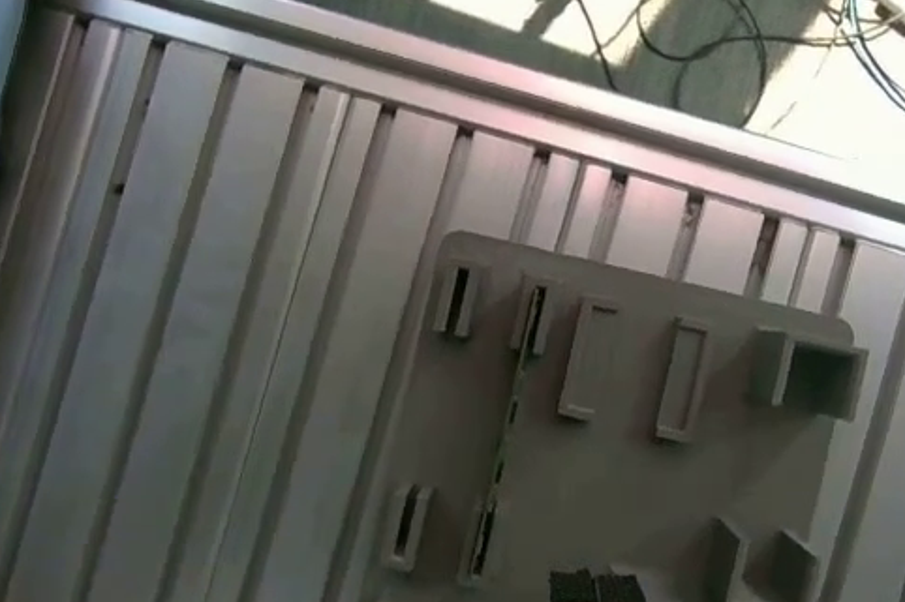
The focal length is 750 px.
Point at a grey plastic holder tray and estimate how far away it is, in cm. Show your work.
Position in the image: (603, 415)
Edge pixels: (394, 444), (802, 535)
Apparent size = sqrt((802 - 394)^2 + (535 - 444)^2) = 418 px
True size: about 20.2 cm
Depth = focal length * true size / apparent size = 750 * 20.2 / 418 = 36.2 cm
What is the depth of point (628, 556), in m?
0.359
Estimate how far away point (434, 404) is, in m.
0.358
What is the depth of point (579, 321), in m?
0.349
